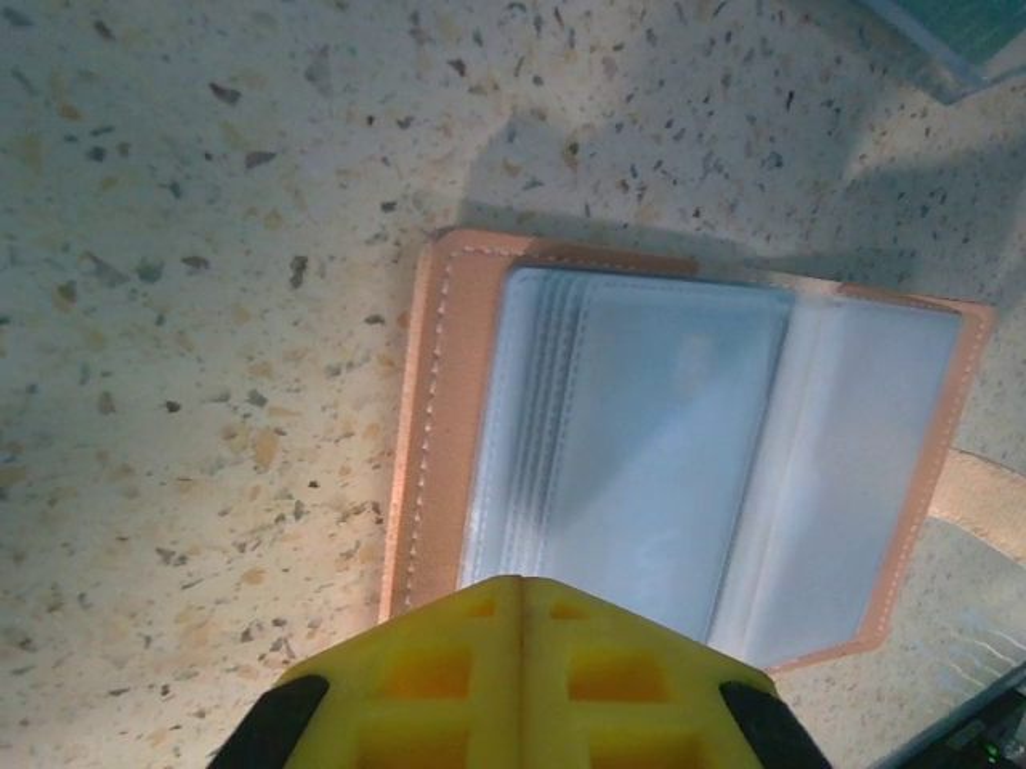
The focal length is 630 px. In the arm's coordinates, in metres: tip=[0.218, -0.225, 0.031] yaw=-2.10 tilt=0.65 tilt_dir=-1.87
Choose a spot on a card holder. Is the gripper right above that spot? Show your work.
Card holder: pixel (674, 465)
Going straight down, the gripper lands at: (478, 573)
Error right in the image ≈ 0.039 m
Error up in the image ≈ 0.011 m
Image right, in the arm's axes = (cos(yaw), sin(yaw)) = (cos(-2.10), sin(-2.10)) = (-0.505, -0.863)
Image up, in the arm's axes = (-sin(yaw), cos(yaw)) = (0.863, -0.505)
Move = error right * image right + error up * image up = 0.039 * (-0.505, -0.863) + 0.011 * (0.863, -0.505) = (-0.010, -0.039) m
Target = tip + move = (0.218, -0.225) + (-0.010, -0.039) = (0.208, -0.264) m
Distance to move = sqrt((-0.010)^2 + (-0.039)^2) = 0.040 m
Lined up (within 0.02 m)? 0.040 >= 0.02, so no
